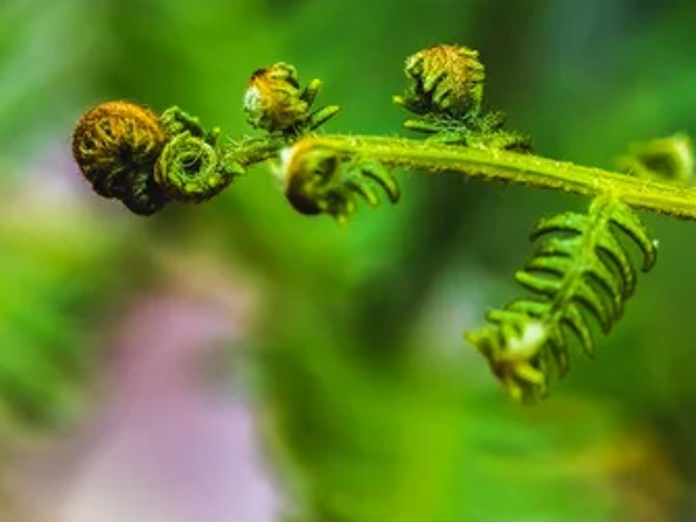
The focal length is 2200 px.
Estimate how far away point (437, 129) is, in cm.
24.8
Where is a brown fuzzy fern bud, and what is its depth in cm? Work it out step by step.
Position in the image: (121, 152)
Endpoints: (100, 105), (148, 213)
Size in pixels = sqrt((148 - 100)^2 + (213 - 105)^2) = 118 px
True size ≈ 1.3 cm
Distance = focal length * true size / size in pixels = 2200 * 1.3 / 118 = 24.2 cm
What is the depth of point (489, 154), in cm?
24.3
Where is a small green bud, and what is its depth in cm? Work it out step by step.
Position in the image: (445, 82)
Endpoints: (395, 98), (485, 77)
Size in pixels = sqrt((485 - 395)^2 + (98 - 77)^2) = 92 px
True size ≈ 1.0 cm
Distance = focal length * true size / size in pixels = 2200 * 1.0 / 92 = 23.9 cm
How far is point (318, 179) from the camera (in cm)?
23.2
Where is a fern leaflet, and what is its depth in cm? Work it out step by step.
Position in the image: (566, 294)
Endpoints: (501, 381), (630, 209)
Size in pixels = sqrt((630 - 501)^2 + (381 - 209)^2) = 215 px
True size ≈ 2.4 cm
Distance = focal length * true size / size in pixels = 2200 * 2.4 / 215 = 24.6 cm
